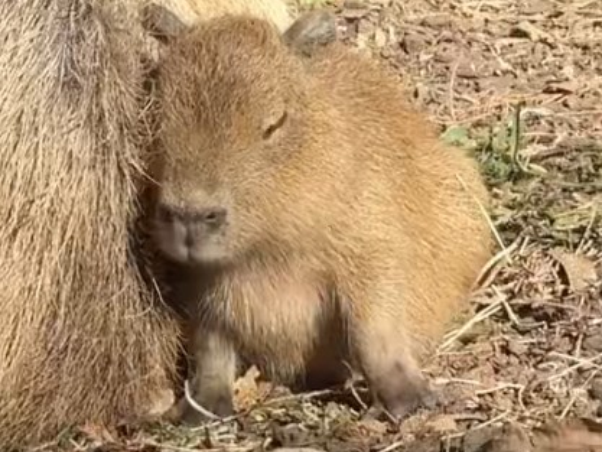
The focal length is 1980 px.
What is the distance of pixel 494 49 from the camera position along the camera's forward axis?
4.18 metres

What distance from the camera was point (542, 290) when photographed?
3359mm

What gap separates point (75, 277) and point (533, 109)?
1.31m

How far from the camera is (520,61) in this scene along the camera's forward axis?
163 inches

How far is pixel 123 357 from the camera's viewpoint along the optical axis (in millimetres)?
3018

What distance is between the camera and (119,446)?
9.81 feet

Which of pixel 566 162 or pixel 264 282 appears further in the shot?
pixel 566 162

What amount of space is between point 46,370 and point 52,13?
0.53 metres

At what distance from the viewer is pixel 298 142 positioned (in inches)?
115

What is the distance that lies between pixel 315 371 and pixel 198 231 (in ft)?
1.51

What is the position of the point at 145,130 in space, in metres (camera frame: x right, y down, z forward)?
(-0.23, -0.14, 2.95)

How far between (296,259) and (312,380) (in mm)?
277

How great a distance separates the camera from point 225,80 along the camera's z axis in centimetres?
285

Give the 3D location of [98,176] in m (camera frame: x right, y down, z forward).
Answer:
(-0.30, -0.07, 2.93)

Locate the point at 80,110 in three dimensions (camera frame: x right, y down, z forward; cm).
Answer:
(-33, -17, 292)

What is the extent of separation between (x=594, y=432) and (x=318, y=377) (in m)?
0.50

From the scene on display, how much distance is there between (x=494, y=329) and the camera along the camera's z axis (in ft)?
10.8

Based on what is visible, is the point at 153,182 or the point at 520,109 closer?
the point at 153,182

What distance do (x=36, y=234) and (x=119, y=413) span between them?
0.34m

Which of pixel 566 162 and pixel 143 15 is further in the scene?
pixel 566 162

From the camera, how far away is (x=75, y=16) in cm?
296
